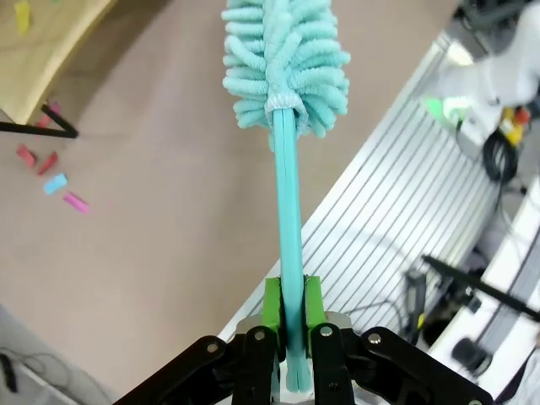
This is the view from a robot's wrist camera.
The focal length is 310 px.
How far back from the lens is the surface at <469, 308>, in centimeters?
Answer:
63.7
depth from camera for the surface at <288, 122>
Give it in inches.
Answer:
4.9
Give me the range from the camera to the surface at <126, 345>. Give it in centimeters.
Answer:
48.6
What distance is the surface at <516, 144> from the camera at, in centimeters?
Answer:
69.3
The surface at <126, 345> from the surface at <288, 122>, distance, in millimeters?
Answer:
543
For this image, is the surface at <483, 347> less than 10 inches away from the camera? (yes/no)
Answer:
no
